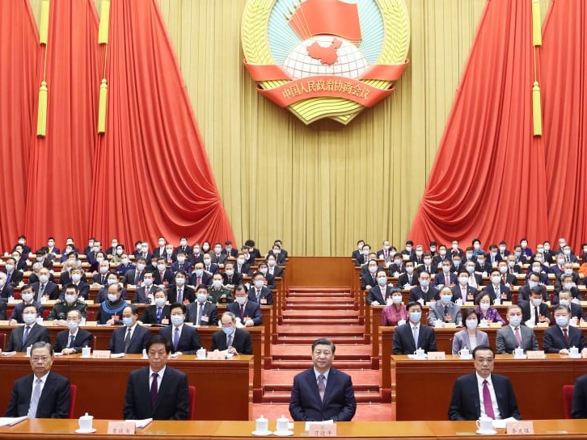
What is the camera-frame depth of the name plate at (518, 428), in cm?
337.3
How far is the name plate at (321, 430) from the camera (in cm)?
336.7
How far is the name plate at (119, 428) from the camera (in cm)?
337.3
